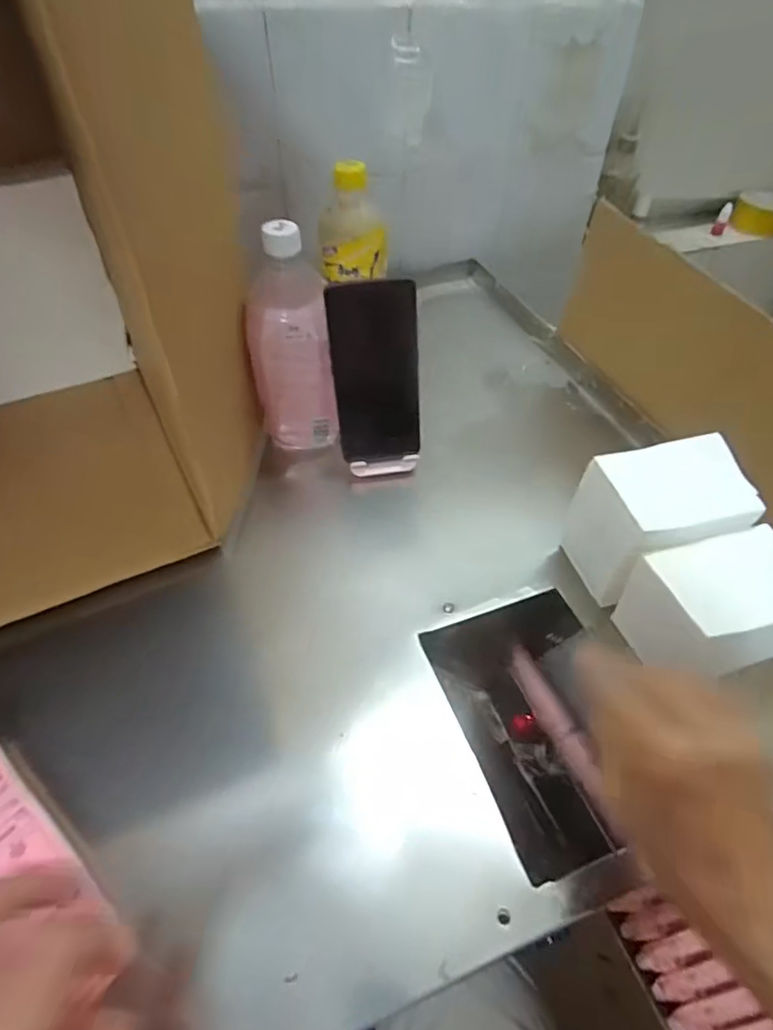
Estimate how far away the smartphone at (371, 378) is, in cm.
48.0
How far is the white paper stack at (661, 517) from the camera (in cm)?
40.9
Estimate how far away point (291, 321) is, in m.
0.463
